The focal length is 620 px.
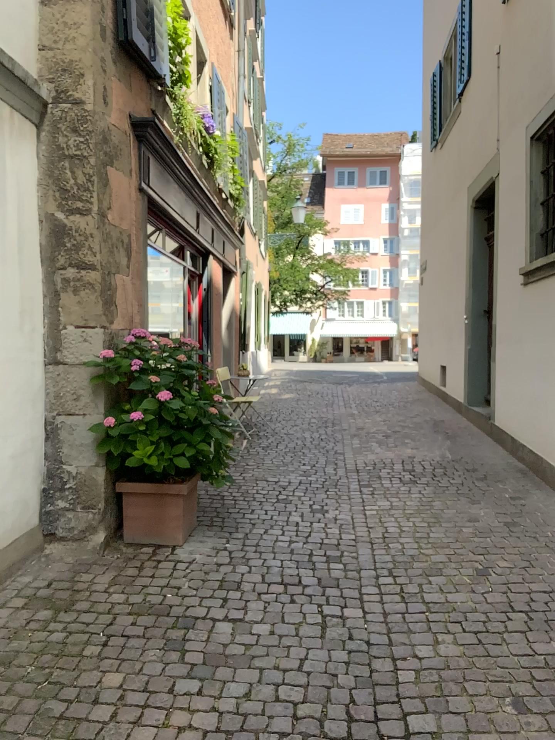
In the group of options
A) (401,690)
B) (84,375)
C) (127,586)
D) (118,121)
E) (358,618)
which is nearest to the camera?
(401,690)

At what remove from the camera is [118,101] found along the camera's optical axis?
3.94 m

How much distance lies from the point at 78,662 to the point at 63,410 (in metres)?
1.51

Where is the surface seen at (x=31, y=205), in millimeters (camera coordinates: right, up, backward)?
(-1379, 908, -3469)

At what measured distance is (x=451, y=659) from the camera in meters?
2.61

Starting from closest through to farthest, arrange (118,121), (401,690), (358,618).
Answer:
(401,690)
(358,618)
(118,121)

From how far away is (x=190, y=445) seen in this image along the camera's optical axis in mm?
3836

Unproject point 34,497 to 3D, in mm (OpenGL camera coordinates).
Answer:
(-1414, -750, -3600)

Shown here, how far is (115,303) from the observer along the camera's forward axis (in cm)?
386

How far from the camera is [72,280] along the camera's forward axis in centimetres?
360

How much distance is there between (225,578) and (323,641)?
0.79 meters

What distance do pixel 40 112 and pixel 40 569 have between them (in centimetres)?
256

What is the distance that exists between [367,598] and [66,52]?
11.3ft

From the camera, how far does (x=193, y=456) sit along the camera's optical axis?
396 cm

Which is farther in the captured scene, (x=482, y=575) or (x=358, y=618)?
(x=482, y=575)

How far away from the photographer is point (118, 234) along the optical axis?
12.9ft

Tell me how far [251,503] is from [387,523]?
1.04 meters

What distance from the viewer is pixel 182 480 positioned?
3.90 meters

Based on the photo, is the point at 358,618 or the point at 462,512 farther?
the point at 462,512

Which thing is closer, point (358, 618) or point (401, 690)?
point (401, 690)

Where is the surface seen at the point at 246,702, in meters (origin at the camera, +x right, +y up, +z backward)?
(-0.12, -1.26, -2.33)

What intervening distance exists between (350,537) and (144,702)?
1946 millimetres

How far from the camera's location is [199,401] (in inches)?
157
